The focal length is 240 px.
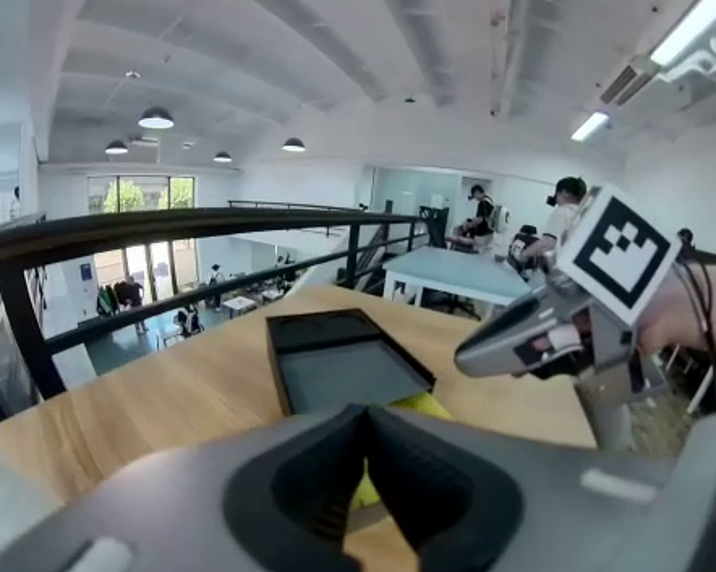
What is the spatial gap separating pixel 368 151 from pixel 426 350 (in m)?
6.015

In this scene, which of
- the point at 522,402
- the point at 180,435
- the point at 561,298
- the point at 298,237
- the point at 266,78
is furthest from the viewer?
the point at 298,237

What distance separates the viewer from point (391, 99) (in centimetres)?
481.9

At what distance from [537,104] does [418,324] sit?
5.394m

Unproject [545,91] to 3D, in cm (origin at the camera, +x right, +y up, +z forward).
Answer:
(313.5, 325.6, 280.8)

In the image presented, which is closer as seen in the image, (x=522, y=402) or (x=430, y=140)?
(x=522, y=402)

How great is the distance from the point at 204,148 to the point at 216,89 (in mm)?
2422

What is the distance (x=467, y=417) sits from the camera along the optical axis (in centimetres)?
34.9

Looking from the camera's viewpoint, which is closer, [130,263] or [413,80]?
[413,80]

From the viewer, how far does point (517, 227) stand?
15.518 ft

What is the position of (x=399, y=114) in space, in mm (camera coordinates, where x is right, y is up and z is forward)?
(951, 3959, 4888)

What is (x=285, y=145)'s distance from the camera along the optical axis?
15.867 ft

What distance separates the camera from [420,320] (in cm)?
69.8

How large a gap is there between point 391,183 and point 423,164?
1.172 meters

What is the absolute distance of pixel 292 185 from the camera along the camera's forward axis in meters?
6.599

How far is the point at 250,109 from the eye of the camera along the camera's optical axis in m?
4.935

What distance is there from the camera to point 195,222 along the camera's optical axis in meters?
0.554

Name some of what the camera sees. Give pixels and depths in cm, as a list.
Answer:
- box (337, 363): 36.8 cm
